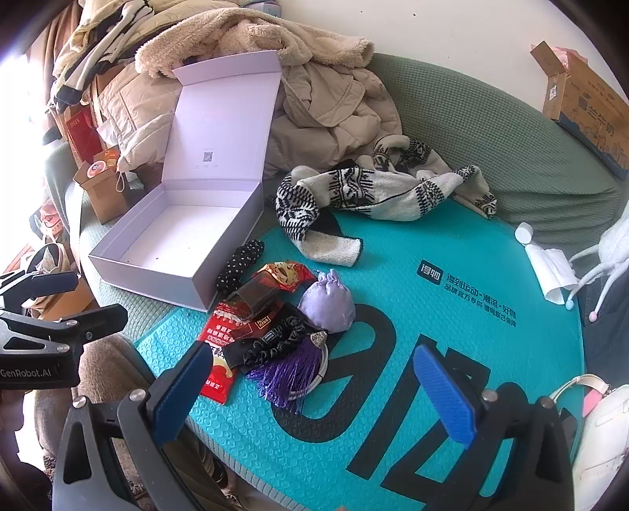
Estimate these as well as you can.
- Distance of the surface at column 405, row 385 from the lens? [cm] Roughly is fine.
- 22 centimeters
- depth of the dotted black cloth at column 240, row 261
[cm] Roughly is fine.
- 29 centimeters
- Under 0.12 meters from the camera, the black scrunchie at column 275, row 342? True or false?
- False
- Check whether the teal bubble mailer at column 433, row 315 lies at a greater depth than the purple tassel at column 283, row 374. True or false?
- True
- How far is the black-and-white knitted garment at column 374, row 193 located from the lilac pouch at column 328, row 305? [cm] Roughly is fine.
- 24 centimeters
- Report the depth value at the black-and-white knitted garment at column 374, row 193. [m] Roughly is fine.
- 0.40 meters
